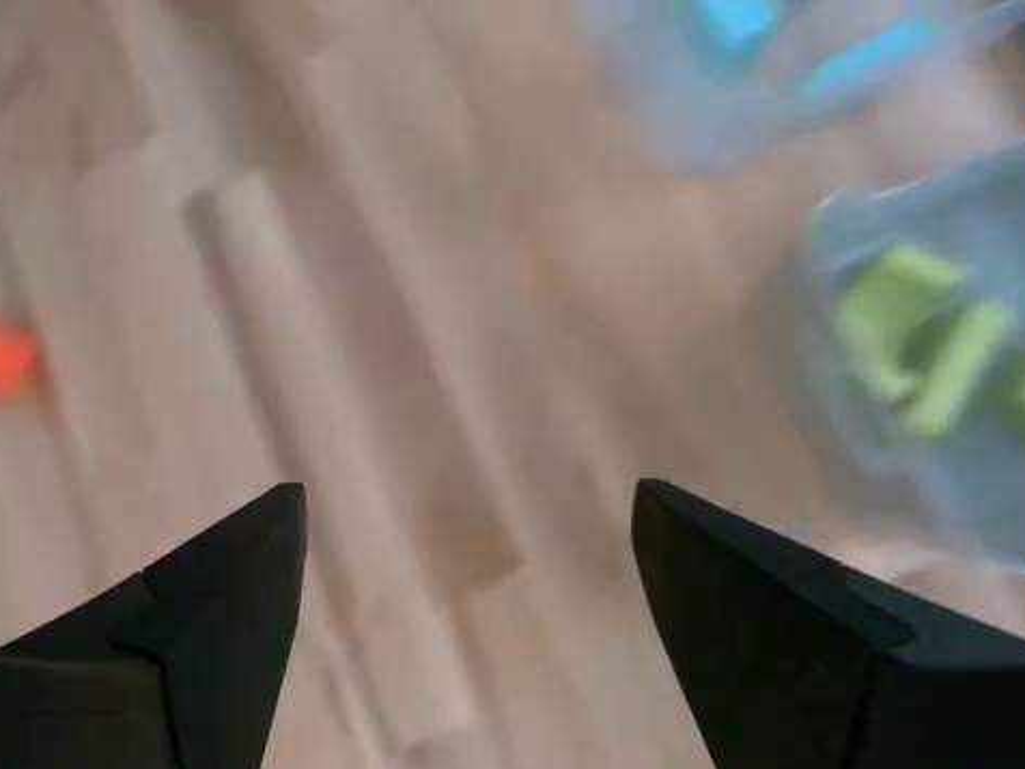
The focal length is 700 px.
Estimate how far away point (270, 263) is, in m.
0.342
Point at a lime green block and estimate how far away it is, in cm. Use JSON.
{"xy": [985, 322], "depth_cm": 27.7}
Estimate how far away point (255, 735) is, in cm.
8.3
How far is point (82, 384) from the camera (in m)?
0.339
